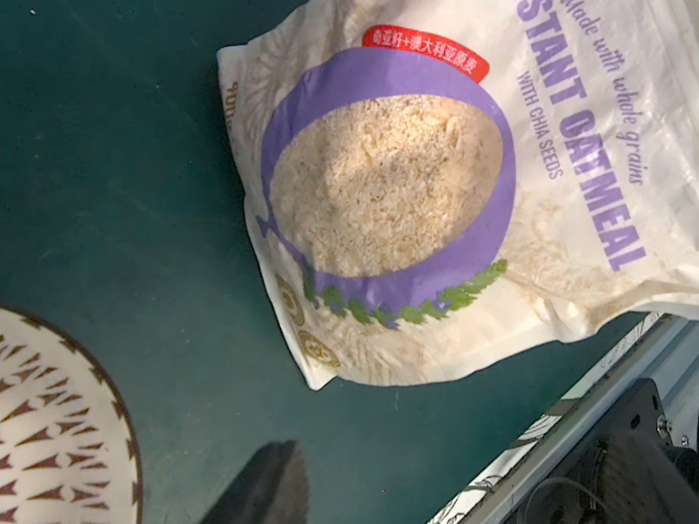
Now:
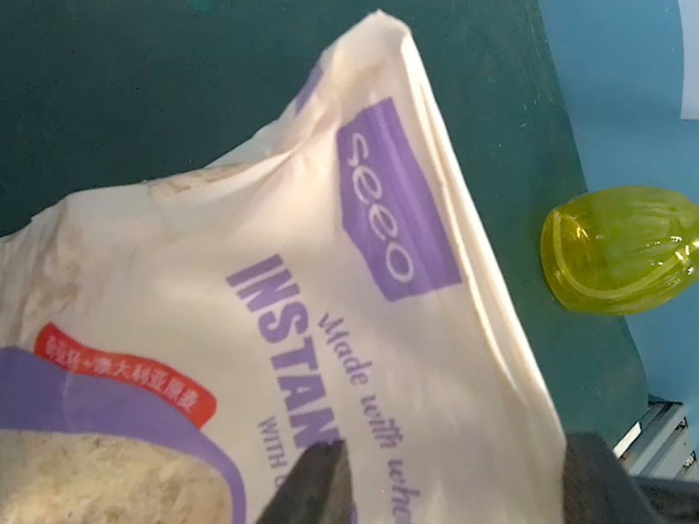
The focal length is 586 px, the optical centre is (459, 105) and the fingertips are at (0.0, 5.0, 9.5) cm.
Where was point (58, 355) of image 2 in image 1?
[384, 40]
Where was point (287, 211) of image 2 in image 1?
out of view
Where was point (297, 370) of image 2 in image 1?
[545, 35]
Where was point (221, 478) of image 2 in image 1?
[490, 119]
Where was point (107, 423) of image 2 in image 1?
[416, 86]
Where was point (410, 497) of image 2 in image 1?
[631, 97]
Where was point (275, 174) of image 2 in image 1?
out of view
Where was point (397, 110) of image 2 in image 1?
out of view
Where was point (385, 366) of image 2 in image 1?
[610, 17]
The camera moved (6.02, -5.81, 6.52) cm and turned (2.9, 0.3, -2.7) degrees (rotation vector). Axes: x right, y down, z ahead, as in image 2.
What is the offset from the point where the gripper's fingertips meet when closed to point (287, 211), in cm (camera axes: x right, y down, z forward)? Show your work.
In image 1: out of view, so can't triangulate
Estimated depth ≈ 12.3 cm
Right of the camera = (x - centre x) × depth / focal length = (287 - 459) × 12.3 / 586 = -3.6 cm
Down from the camera = (y - centre y) × depth / focal length = (211 - 105) × 12.3 / 586 = 2.2 cm
Offset = (right, down, depth) - fingertips = (-3.6, 2.2, 12.3) - (0.0, 5.0, 9.5) = (-3.6, -2.8, 2.8) cm
Between the fingers? no
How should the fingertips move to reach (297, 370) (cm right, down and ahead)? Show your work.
In image 1: (545, 35)
Lens distortion: small, but non-square pixels can throw off triangulation
Estimated depth ≈ 12.1 cm
Right of the camera ≈ -3.3 cm
Down from the camera ≈ 5.1 cm
Offset = (right, down, depth) - fingertips = (-3.3, 5.1, 12.1) - (0.0, 5.0, 9.5) = (-3.3, 0.1, 2.6) cm
Between the fingers? no
